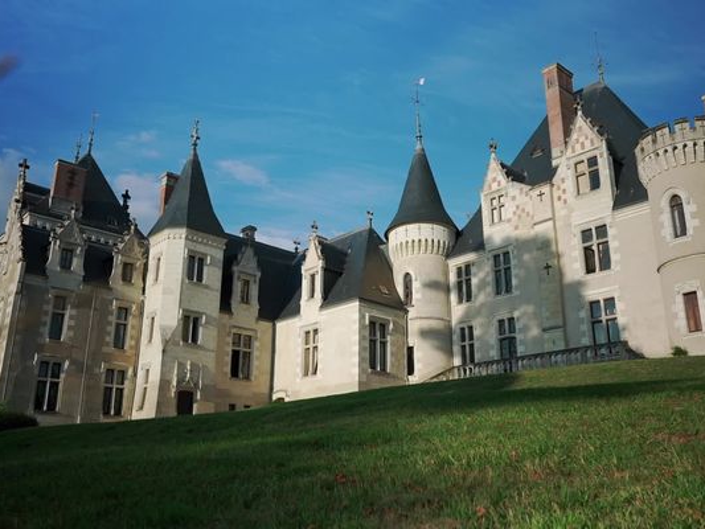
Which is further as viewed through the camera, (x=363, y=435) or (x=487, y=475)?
(x=363, y=435)

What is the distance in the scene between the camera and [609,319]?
2650 cm

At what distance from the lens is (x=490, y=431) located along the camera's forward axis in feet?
34.5

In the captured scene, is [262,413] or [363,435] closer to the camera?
[363,435]

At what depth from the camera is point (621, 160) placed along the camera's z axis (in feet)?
94.2

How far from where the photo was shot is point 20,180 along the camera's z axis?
40.2 meters

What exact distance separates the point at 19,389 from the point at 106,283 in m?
6.44

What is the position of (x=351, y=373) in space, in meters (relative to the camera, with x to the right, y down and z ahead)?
(-0.06, 4.78, 30.19)

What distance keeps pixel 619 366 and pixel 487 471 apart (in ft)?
46.7

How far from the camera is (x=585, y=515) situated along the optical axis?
5.77 meters

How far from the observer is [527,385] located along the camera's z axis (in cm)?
1886

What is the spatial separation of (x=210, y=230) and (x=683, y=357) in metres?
21.6

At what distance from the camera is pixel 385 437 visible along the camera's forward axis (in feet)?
36.2

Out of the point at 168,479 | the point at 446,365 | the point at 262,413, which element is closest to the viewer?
the point at 168,479

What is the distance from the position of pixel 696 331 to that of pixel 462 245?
12139mm

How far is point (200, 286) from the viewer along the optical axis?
1282 inches

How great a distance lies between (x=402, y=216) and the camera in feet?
112

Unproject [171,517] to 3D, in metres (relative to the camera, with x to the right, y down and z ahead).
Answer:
(-1.74, 2.43, 6.61)

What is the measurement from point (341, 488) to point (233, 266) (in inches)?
1114

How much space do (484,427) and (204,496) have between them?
5066mm

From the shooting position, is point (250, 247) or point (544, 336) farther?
point (250, 247)

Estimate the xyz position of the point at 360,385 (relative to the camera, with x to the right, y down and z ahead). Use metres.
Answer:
(0.34, 5.24, 29.80)

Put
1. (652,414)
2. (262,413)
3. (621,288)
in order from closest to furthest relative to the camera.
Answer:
(652,414)
(262,413)
(621,288)
